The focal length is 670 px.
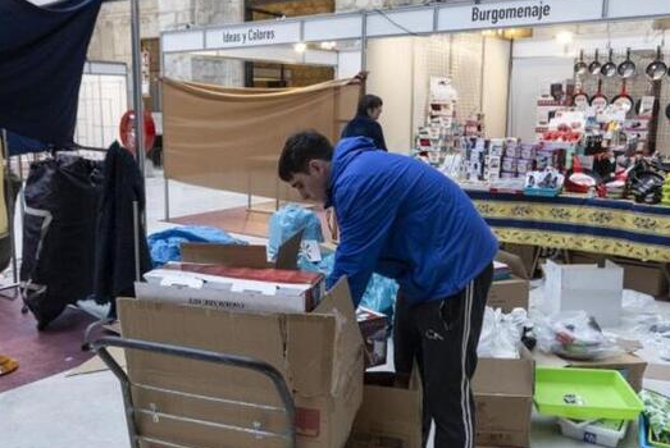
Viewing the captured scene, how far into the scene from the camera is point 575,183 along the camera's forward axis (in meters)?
5.76

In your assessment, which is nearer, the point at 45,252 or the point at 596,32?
the point at 45,252

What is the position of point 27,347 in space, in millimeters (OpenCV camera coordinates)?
(-1953, 788, 4081)

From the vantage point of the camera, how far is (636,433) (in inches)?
129

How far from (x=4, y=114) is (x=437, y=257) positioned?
2.84m

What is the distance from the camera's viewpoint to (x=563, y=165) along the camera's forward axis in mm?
6024

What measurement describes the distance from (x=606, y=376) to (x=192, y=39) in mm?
5779

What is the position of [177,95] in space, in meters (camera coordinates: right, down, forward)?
(-1.77, -1.44, 7.34)

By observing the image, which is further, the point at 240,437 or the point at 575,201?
the point at 575,201

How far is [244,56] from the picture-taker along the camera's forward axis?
8.34 meters

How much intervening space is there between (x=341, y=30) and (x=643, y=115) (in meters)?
3.54

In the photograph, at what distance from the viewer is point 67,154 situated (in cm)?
450

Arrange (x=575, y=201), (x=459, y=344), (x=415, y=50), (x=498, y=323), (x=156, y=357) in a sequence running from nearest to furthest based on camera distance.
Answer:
(x=156, y=357)
(x=459, y=344)
(x=498, y=323)
(x=575, y=201)
(x=415, y=50)

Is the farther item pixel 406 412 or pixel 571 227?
pixel 571 227

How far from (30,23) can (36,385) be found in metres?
2.06

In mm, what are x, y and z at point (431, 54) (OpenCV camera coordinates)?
(1148, -2088, 8484)

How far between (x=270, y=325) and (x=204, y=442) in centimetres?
46

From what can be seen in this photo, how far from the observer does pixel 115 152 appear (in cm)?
389

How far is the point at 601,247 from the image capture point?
18.1 feet

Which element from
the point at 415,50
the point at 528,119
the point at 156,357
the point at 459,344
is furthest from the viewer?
the point at 528,119

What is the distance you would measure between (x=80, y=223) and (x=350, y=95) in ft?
10.6

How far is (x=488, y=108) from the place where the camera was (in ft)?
31.7

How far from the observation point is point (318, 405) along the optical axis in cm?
181
